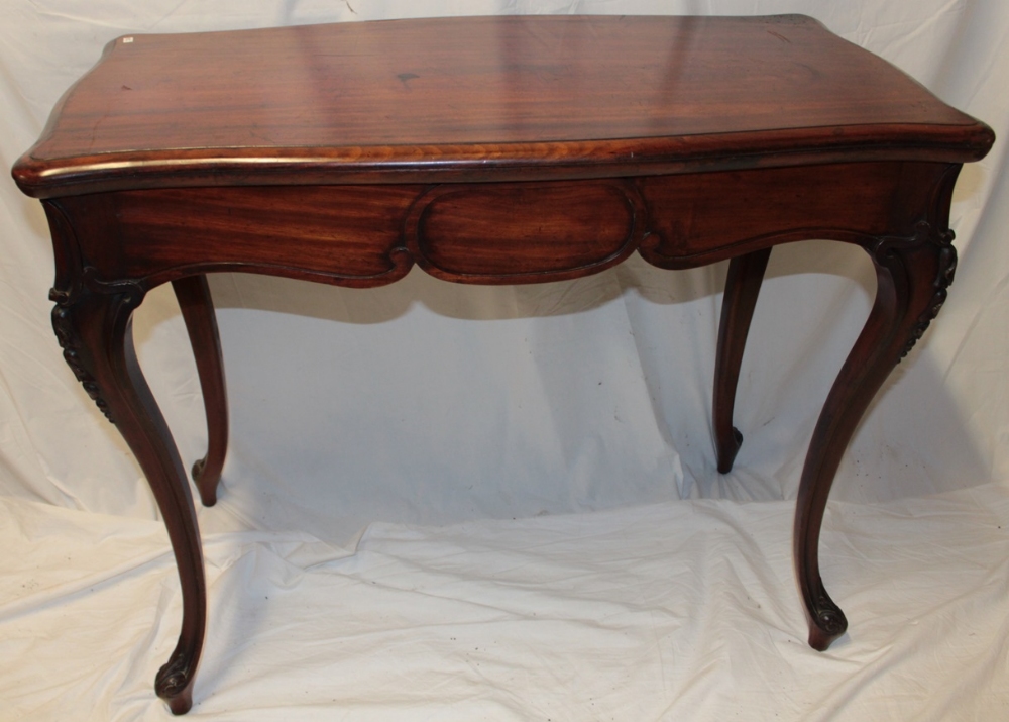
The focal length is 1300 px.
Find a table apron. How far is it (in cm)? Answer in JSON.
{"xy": [490, 225], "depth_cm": 126.9}
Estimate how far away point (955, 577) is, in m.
1.720
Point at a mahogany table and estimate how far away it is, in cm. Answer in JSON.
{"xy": [486, 199], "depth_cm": 125.5}
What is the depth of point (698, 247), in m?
1.316
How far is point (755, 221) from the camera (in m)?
1.314
